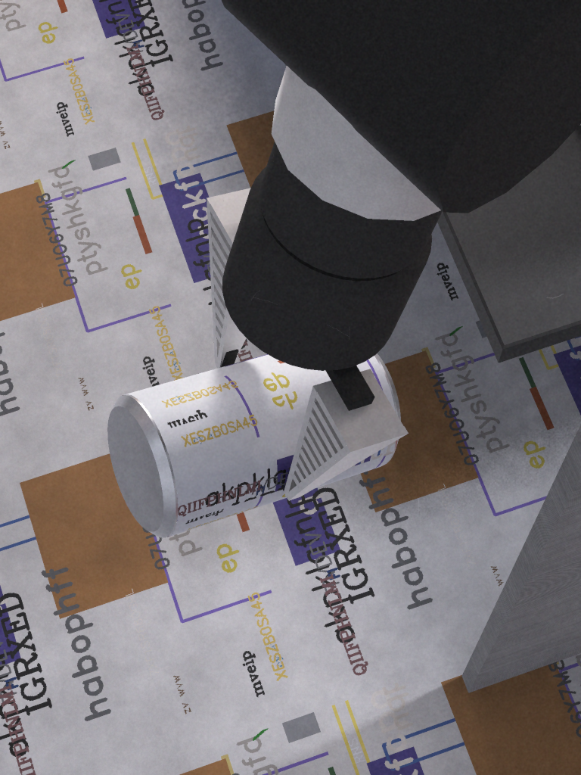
Checking the can near column 219, row 441 against pixel column 3, row 400, the farther from the camera turns out to be pixel column 3, row 400.
Checking pixel column 228, row 603 against pixel column 150, row 511, the farther from the camera turns out to be pixel column 228, row 603.
Checking pixel column 486, row 211 against pixel column 190, row 539, the farther from the camera turns out to be pixel column 190, row 539.
Looking through the camera, pixel column 383, row 328 is about 23.4 inches away.
Measured from the camera, pixel column 180, row 512 is 26.0 inches away.
